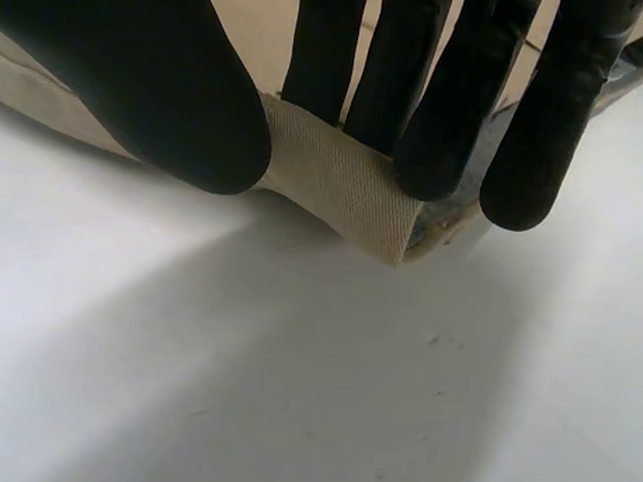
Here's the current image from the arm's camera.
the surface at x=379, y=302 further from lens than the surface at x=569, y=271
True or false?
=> false
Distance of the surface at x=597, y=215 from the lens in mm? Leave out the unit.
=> 218
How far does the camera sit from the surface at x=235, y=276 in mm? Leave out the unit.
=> 145
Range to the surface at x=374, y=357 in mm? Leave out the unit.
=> 139
